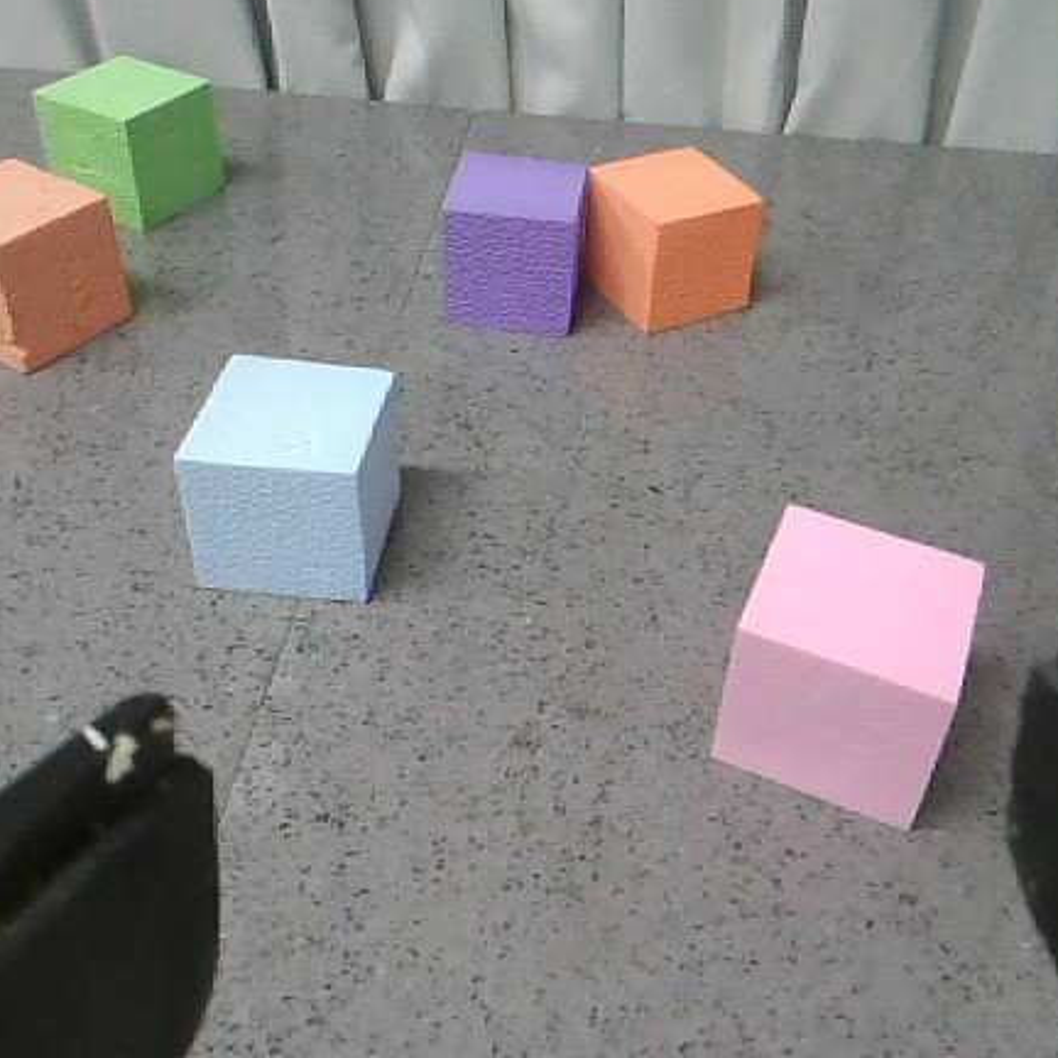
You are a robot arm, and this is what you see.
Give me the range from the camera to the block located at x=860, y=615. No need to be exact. The block located at x=860, y=615 appears at a camera distance of 14 inches.
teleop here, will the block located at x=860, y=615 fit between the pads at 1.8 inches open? No
